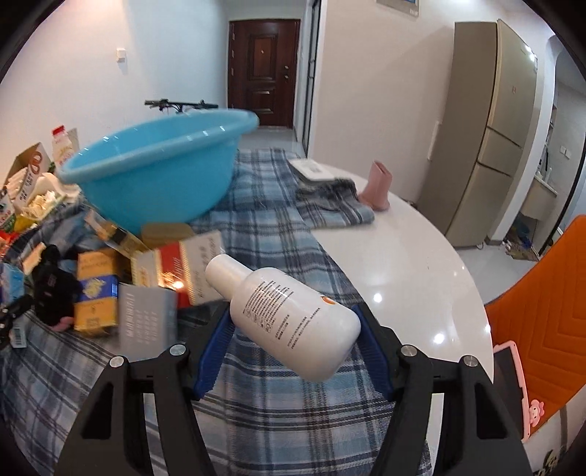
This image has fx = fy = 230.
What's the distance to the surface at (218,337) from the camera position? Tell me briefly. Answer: Close to 8.5 centimeters.
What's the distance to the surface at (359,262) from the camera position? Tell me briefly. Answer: Close to 23.7 centimeters.
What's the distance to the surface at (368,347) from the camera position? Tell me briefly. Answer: Close to 8.4 centimeters.
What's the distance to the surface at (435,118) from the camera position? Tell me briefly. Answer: Close to 120.3 centimeters.
